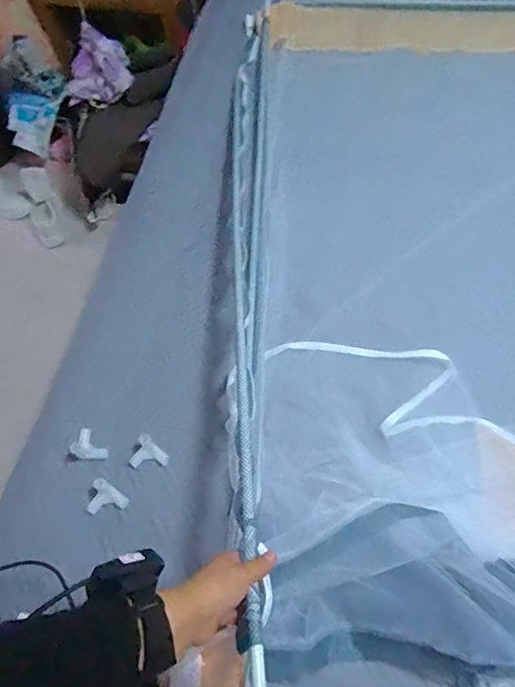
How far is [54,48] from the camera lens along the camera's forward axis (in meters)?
1.701

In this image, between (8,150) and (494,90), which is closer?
(494,90)

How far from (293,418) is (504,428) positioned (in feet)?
1.280

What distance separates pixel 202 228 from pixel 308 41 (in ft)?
2.432

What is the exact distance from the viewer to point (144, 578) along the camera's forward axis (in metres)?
0.453

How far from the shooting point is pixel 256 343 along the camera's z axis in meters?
0.937

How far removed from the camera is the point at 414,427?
2.782ft

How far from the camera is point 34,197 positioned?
172.2 centimetres

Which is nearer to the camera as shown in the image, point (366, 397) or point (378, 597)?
point (378, 597)

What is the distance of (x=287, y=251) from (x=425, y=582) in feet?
2.239

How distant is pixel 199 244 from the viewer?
1042mm

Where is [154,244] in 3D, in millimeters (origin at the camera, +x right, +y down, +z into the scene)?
(-234, -225, 1072)

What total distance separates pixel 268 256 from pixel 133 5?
110.4cm

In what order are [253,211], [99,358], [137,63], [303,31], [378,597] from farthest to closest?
[137,63], [303,31], [253,211], [99,358], [378,597]

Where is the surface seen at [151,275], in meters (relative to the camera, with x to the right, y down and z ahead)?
(-0.230, -0.147, 1.030)

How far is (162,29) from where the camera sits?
5.084 feet

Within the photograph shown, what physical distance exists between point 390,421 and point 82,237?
1341 millimetres

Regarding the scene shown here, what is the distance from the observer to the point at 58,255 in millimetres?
1710

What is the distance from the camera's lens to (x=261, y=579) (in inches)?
21.33

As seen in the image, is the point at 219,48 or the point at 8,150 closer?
the point at 219,48

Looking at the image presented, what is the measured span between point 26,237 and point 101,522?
1.290 metres

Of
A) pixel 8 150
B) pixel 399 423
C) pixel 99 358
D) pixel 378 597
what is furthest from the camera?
pixel 8 150

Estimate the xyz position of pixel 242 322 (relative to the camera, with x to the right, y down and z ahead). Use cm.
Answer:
(-3.1, -4.3, 95.5)
